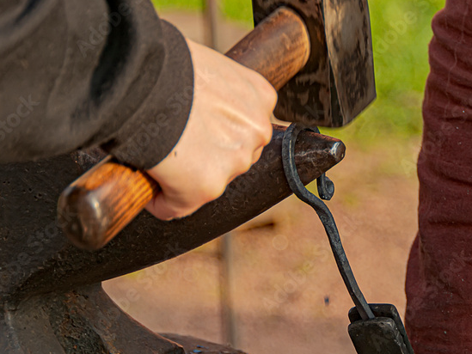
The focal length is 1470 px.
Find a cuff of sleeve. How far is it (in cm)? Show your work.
Pixel: (159, 108)
Opposite edges: (137, 167), (185, 39)
Size in the image = sqrt((185 - 137)**2 + (167 - 39)**2) = 137 px
Physical size ~ 8.4 cm
Distance = focal length * physical size / size in the image = 1470 * 8.4 / 137 = 90.1 cm
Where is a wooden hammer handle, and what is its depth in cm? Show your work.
Pixel: (137, 187)
Opposite edges: (68, 235), (302, 22)
Size in the image = sqrt((302 - 68)**2 + (235 - 22)**2) = 316 px
Physical size ~ 19.7 cm
Distance = focal length * physical size / size in the image = 1470 * 19.7 / 316 = 91.6 cm
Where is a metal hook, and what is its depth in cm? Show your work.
Pixel: (323, 216)
Opposite edges: (285, 131), (368, 318)
Size in the image = sqrt((368 - 285)**2 + (318 - 131)**2) = 205 px
Physical size ~ 14.8 cm
Distance = focal length * physical size / size in the image = 1470 * 14.8 / 205 = 106.1 cm
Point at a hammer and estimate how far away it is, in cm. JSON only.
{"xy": [277, 50], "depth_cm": 104.3}
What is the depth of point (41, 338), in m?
1.091
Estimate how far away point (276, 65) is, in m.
1.040
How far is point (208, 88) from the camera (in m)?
0.936
